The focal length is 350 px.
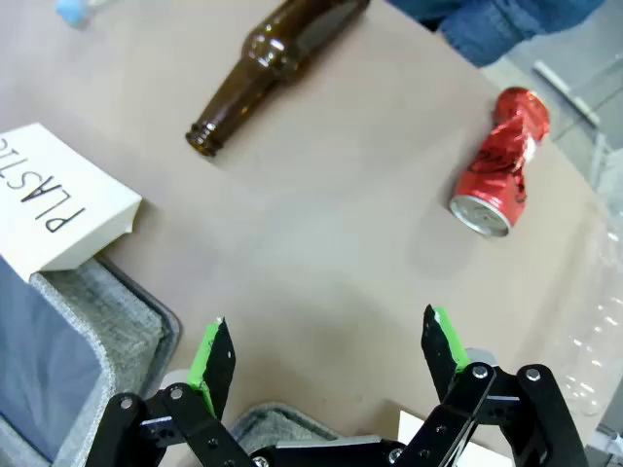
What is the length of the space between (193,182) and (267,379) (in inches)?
6.06

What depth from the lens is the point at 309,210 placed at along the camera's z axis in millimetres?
258

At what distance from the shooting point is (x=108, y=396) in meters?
0.134

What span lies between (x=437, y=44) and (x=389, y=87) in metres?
0.080

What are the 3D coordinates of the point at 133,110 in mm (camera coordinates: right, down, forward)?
(-144, -105, 250)

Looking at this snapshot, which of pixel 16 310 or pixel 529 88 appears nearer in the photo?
pixel 16 310

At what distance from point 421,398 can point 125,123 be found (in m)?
0.323

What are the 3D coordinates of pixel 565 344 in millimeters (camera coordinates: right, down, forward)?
(246, 102, 273)

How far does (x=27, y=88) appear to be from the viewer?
23.9 centimetres

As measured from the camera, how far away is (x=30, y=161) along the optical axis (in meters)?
0.180

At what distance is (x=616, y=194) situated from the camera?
1264 mm

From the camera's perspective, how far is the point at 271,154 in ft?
0.849

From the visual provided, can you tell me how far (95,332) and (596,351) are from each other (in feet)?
1.422

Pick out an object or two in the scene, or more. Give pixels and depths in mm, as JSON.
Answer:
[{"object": "red can", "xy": [499, 161], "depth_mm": 238}]

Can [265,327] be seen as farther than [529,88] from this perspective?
No

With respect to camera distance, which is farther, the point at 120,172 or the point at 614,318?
the point at 614,318

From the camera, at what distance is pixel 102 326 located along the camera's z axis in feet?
0.523

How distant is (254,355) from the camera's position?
9.57 inches
